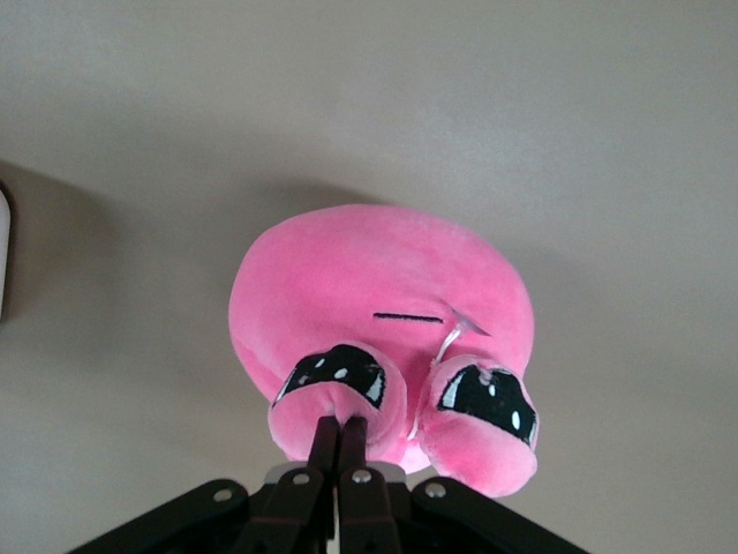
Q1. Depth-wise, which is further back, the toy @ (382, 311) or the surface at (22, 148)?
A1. surface at (22, 148)

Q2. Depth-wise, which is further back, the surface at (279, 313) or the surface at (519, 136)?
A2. surface at (519, 136)

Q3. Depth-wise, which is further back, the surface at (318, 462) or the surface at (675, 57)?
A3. surface at (675, 57)

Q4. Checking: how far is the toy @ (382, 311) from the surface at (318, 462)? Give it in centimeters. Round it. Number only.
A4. 11

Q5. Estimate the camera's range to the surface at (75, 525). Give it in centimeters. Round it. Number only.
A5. 55

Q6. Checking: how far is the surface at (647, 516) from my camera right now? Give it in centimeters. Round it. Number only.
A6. 52

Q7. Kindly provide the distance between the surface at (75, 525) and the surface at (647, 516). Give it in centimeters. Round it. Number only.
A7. 69

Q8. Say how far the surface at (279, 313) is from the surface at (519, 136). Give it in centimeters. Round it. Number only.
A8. 29

